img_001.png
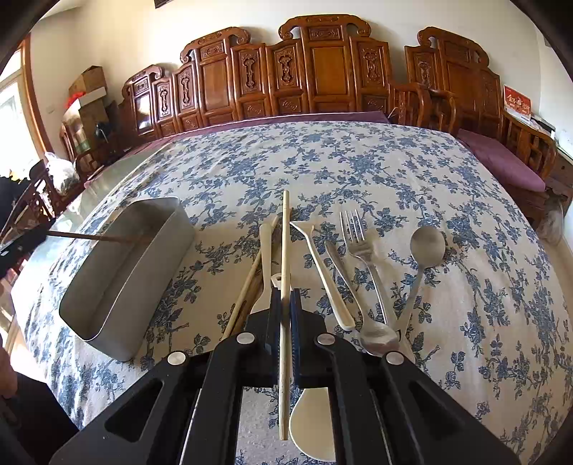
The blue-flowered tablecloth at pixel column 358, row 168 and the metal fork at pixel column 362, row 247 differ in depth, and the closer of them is the metal fork.
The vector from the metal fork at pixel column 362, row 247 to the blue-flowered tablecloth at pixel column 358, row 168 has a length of 0.184 m.
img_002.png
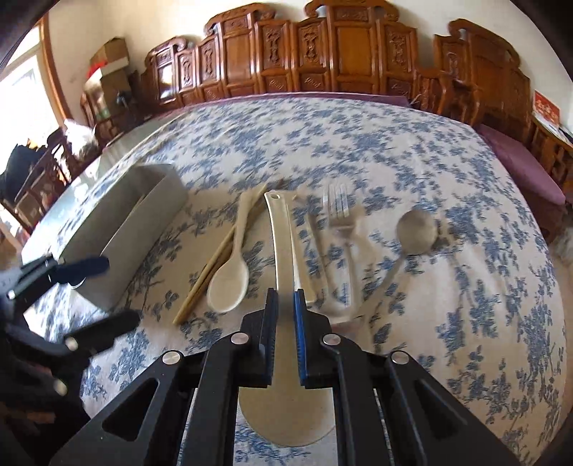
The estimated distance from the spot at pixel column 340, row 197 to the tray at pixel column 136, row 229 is 0.237 m.
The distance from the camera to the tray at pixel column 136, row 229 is 0.206 m.
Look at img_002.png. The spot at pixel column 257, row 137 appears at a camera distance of 0.387 m.
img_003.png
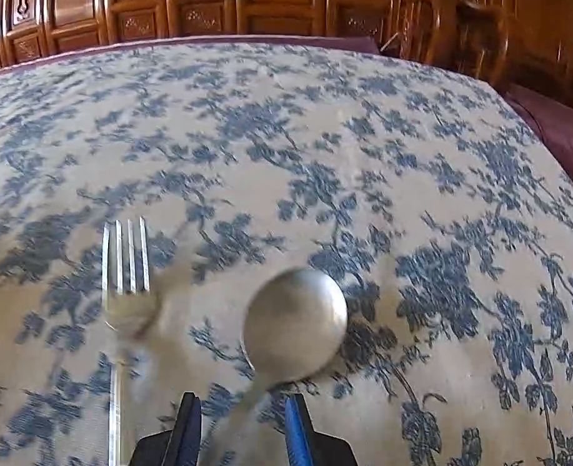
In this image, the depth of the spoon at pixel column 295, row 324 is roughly 0.154 m.
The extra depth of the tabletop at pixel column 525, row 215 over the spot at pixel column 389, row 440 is 0.124 m.
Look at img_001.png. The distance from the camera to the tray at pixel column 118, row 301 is 0.152 m.
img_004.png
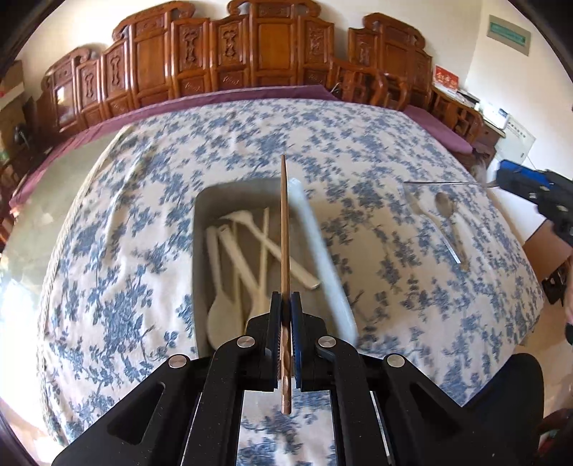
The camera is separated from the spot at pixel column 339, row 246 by 0.266 m.
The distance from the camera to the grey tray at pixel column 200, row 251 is 0.216 m.
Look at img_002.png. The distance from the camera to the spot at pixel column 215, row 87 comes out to 1.175 m.
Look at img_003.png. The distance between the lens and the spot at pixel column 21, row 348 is 0.145 m.
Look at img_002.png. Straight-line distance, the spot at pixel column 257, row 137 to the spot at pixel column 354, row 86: 0.936 m.
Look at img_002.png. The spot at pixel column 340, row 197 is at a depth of 0.247 m.
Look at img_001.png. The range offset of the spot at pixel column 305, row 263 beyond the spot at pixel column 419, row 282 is 0.043 m.
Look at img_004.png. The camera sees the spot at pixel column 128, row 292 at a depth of 0.210 m.
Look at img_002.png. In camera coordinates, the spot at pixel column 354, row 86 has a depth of 0.929 m.
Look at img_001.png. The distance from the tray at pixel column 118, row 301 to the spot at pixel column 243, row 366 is 0.160 m.
